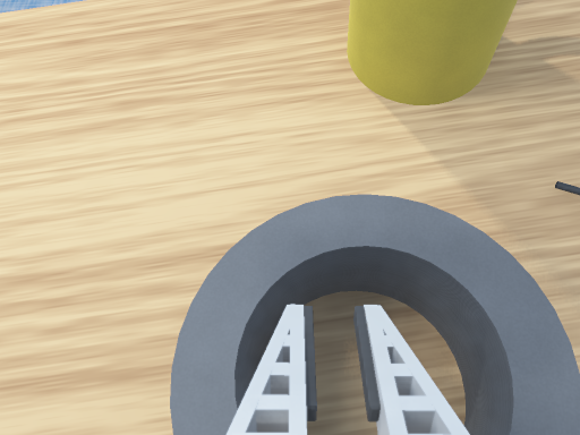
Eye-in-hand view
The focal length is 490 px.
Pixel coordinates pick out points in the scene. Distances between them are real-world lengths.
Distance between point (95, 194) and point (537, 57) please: 220 millimetres
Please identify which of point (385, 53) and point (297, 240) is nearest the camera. point (297, 240)
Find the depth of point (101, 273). 204 millimetres
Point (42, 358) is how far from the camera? 190 millimetres
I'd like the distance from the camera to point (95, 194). 221 millimetres
